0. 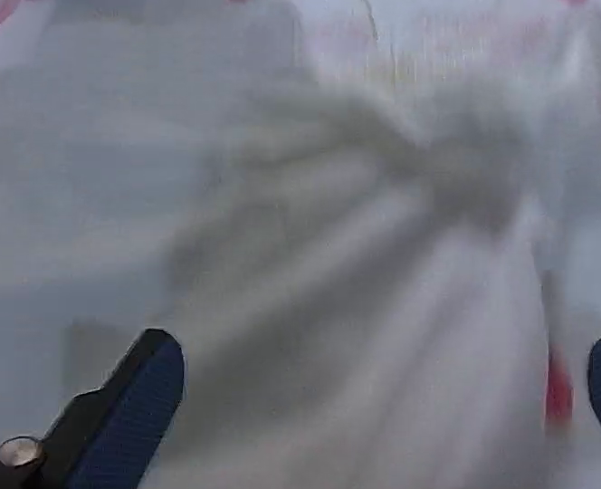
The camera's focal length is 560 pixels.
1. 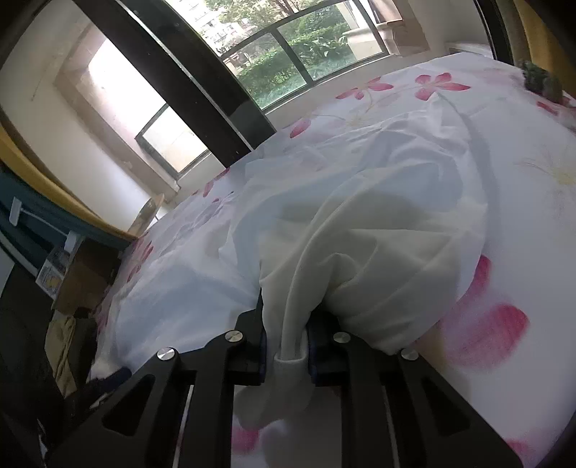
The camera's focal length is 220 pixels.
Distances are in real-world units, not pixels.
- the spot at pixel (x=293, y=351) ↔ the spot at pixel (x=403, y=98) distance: 294 millimetres
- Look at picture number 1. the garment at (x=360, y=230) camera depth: 99 millimetres
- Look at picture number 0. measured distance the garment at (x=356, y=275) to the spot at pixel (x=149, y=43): 174 millimetres
